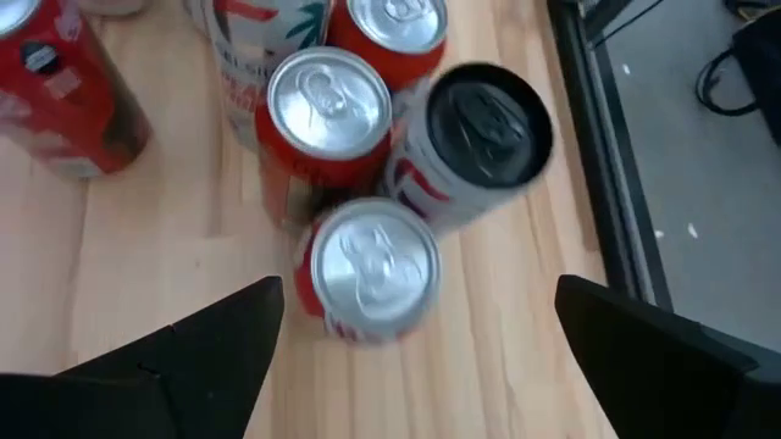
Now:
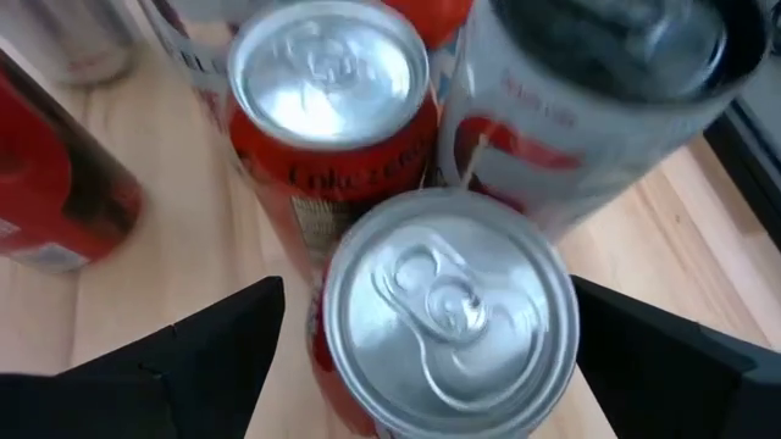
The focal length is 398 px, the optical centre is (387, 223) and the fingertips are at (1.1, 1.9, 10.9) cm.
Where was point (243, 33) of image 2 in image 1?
[279, 64]
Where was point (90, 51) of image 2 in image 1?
out of view
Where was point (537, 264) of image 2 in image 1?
[428, 248]
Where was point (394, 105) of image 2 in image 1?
[366, 136]
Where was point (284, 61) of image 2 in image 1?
[302, 90]
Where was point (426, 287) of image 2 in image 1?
[367, 251]
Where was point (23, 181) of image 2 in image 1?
[82, 112]
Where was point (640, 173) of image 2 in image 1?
[482, 211]
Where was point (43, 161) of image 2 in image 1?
[99, 100]
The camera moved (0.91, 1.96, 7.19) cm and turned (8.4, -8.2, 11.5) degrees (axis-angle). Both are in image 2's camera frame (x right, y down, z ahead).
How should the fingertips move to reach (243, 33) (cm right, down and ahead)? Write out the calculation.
Match in image 1: (279, 64)
Lens distortion: small
Without the rotation = (279, 64) rotated by (-8.4, 8.2, -11.5) degrees = (320, 149)
Shift in y = 149 - 33 = 116 px
Pixels from centre = 149 - 223 = -74 px
Depth = (focal length · move down - pixels from centre · move ahead) / shift = (398 · 1.96 - (-74) · 7.19) / 116 = (780.08 - (-532.06)) / 116 = 1312.14 / 116 = 11.3 cm
Right of the camera = (x - centre x) · depth / focal length = (243 - 387) · 11.3 / 398 = -4.1 cm
Down from the camera = (y - centre y) · depth / focal length = (33 - 223) · 11.3 / 398 = -5.4 cm
Offset = (right, down, depth) - fingertips = (-4.1, -5.4, 11.3) - (1.1, 1.9, 10.9) = (-5.2, -7.3, 0.4) cm
Between the fingers? no
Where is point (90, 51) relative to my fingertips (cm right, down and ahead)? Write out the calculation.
Match in image 1: out of view, so can't triangulate
Estimated depth ≈ 23.0 cm
Right of the camera ≈ -17.4 cm
Down from the camera ≈ -10.0 cm
Offset = (right, down, depth) - fingertips = (-17.4, -10.0, 23.0) - (1.1, 1.9, 10.9) = (-18.5, -11.9, 12.1) cm
Between the fingers? no
